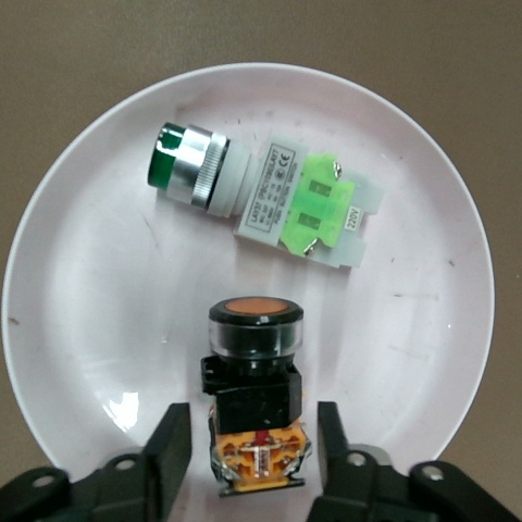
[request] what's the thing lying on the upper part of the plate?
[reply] it's an electrical switch or indicator light with a green cap, a silver collar and a bright green section on its body.
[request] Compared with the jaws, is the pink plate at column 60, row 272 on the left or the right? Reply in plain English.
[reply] Looks like left.
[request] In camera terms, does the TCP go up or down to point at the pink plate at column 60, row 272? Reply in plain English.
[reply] Up.
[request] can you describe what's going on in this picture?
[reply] a round, pale plate sits on a plain brownish surface with two electrical-looking parts on it, one with a green cap and one with an orange top. the black jaws of a gripper reach in from the bottom, on either side of the nearer part. the plate has some small scuffs and specks on it.
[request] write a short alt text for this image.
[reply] two push-button style electrical components on a pale plate, with black gripper jaws in the foreground.
